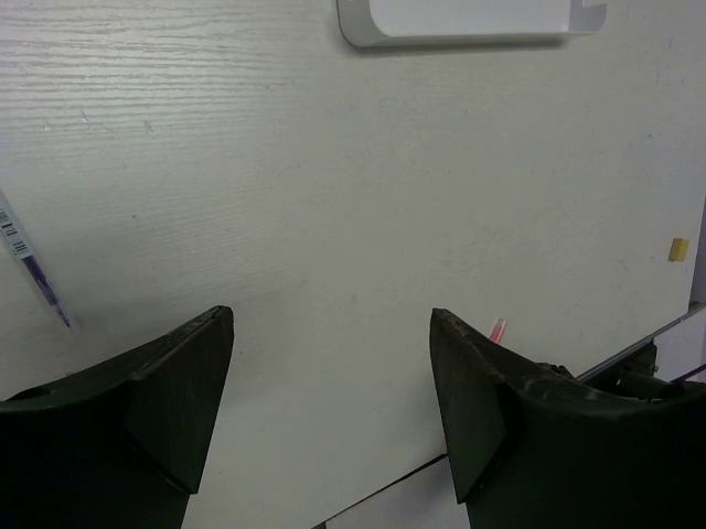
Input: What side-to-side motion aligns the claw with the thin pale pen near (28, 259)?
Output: 16.6 centimeters left
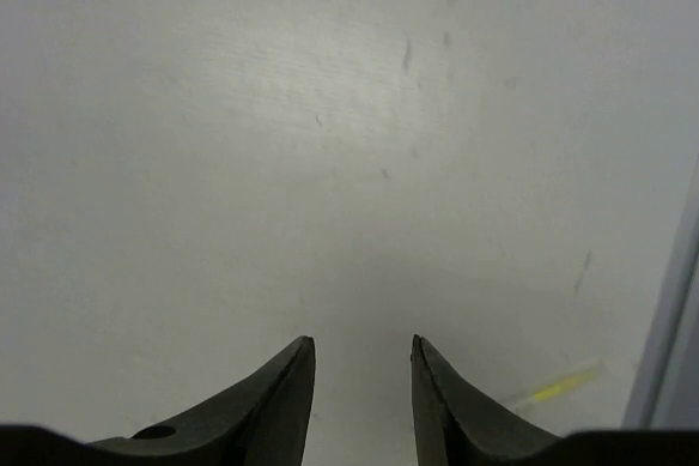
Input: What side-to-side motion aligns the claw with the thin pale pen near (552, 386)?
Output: 12.3 centimeters right
